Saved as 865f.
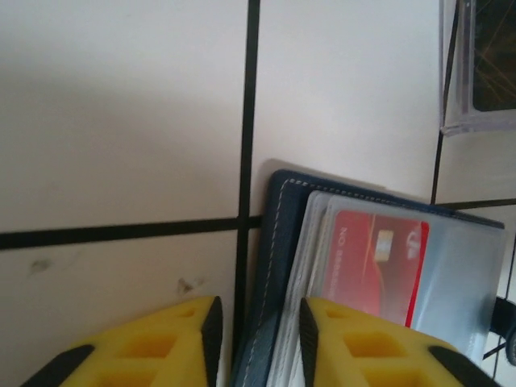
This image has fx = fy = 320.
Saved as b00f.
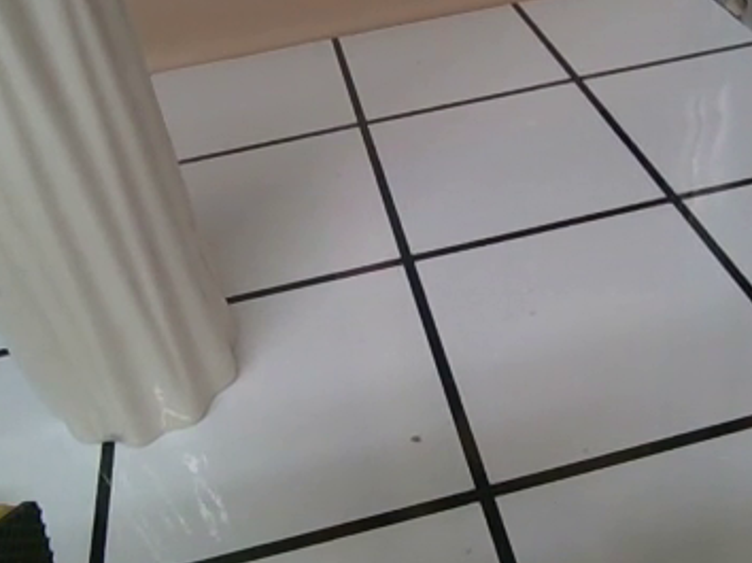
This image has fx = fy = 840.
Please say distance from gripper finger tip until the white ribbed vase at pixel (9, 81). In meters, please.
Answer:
0.138 meters
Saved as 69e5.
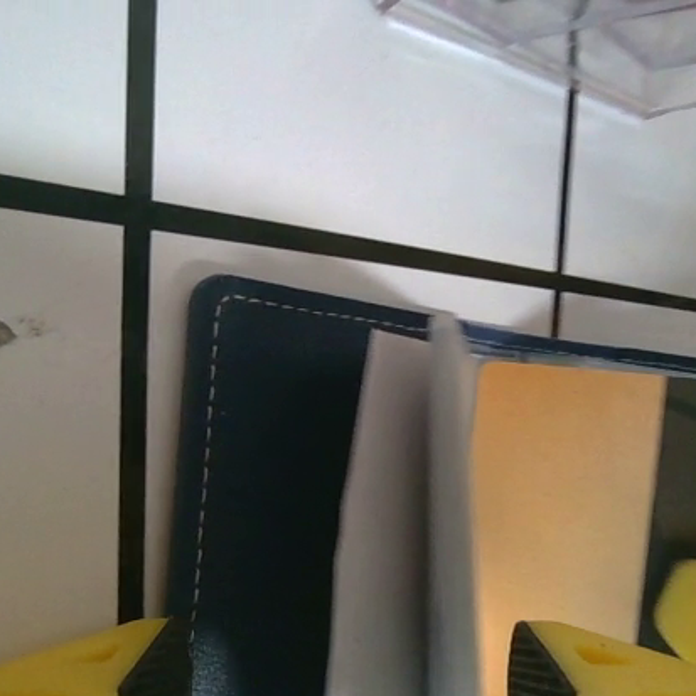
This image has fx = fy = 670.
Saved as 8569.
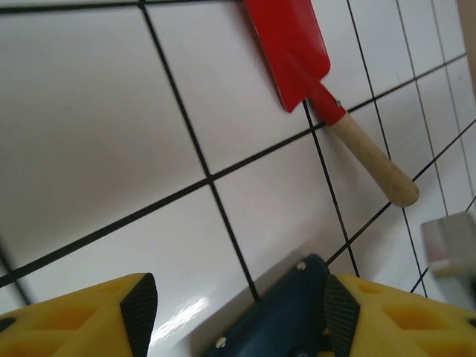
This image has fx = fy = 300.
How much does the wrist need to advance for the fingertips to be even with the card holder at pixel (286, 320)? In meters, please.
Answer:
0.054 meters
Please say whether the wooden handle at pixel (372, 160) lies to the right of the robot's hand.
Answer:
yes
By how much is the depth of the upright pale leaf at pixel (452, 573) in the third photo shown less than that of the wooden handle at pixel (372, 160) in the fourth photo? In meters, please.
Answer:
0.107 meters
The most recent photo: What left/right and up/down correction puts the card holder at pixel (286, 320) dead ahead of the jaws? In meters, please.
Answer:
right 0.029 meters and down 0.084 meters
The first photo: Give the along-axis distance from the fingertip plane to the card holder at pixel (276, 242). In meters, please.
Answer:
0.010 meters
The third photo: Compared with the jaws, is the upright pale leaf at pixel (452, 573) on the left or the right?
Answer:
right
